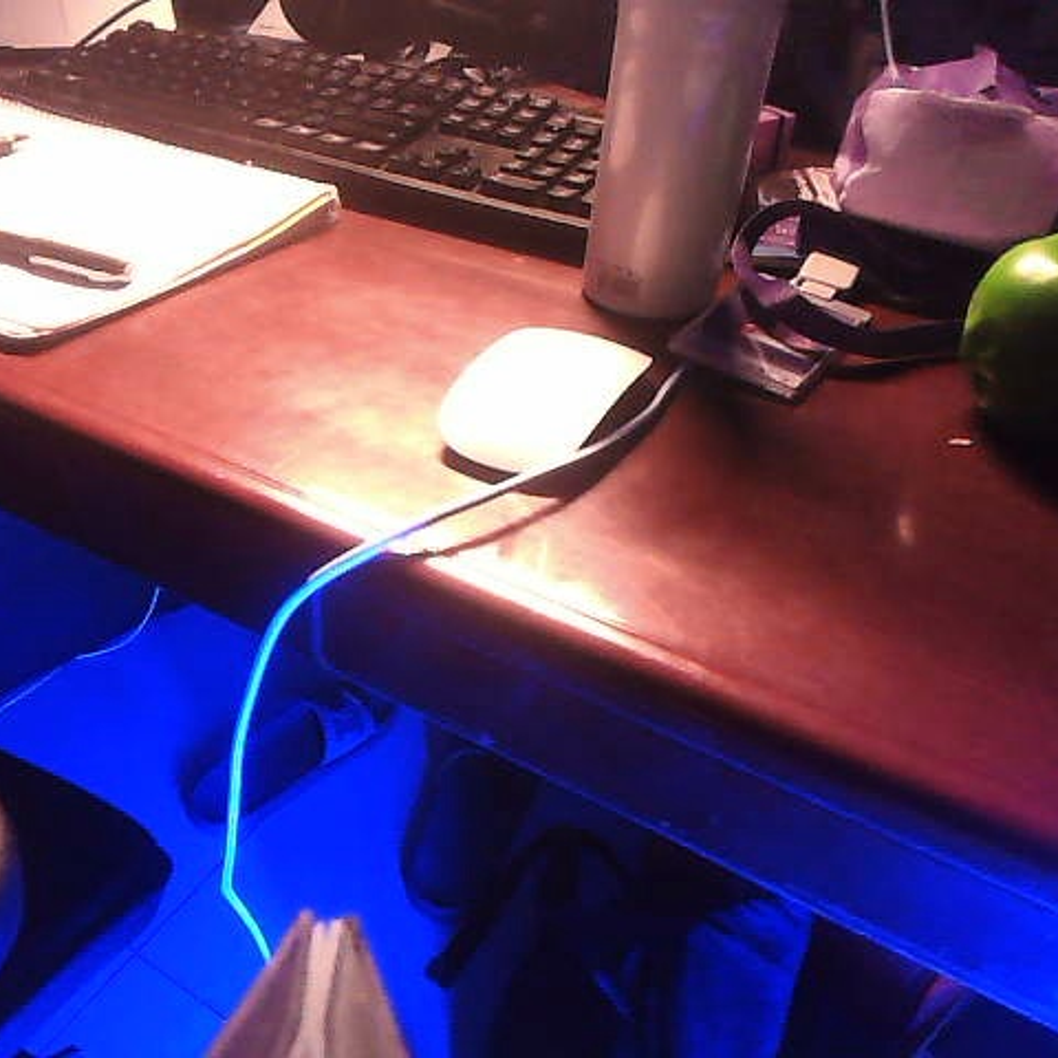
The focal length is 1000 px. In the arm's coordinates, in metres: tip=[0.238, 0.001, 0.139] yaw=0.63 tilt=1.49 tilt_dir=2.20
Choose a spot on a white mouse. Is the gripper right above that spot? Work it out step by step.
White mouse: at (538, 397)
Going straight down, the gripper lands: below the image
Offset right in the image: about 0.052 m
Offset up in the image: about 0.287 m
Image right, in the arm's axes = (cos(yaw), sin(yaw)) = (cos(0.63), sin(0.63)) = (0.808, 0.589)
Image up, in the arm's axes = (-sin(yaw), cos(yaw)) = (-0.589, 0.808)
Move = offset right * image right + offset up * image up = 0.052 * (0.808, 0.589) + 0.287 * (-0.589, 0.808) = (-0.127, 0.263) m
Target = tip + move = (0.238, 0.001) + (-0.127, 0.263) = (0.111, 0.264) m
Distance to move = sqrt((-0.127)^2 + 0.263^2) = 0.292 m
Lined up (within 0.02 m)? 0.292 >= 0.02, so no
